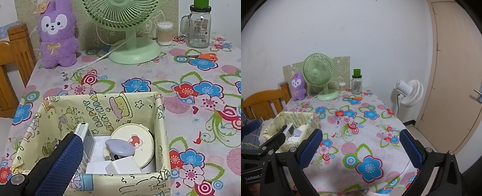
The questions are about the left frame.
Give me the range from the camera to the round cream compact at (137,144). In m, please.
0.312 metres
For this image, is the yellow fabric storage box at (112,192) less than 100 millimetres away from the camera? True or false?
False
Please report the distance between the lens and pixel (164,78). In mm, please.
526 millimetres
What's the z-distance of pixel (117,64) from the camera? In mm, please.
620 millimetres
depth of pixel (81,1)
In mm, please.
499 millimetres
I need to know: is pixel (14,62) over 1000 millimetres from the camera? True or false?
False
